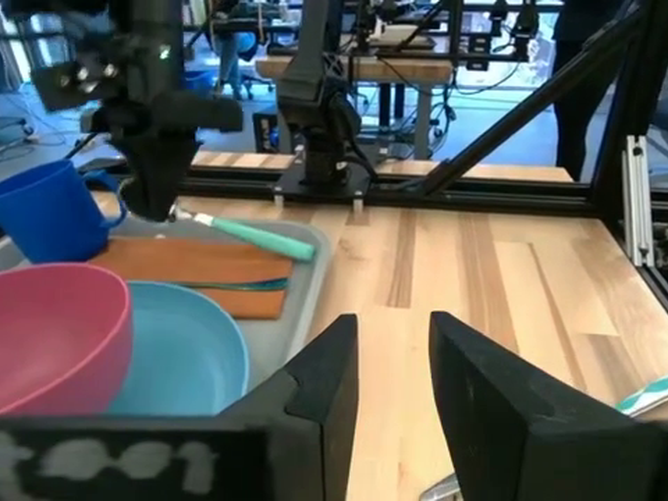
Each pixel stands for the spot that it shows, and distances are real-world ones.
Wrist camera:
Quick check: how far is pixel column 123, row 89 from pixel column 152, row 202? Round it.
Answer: 9 cm
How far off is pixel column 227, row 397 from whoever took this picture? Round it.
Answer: 30 cm
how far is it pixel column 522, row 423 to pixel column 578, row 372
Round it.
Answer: 33 cm
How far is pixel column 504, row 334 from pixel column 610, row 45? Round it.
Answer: 35 cm
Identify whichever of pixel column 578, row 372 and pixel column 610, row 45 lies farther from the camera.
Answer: pixel column 610, row 45
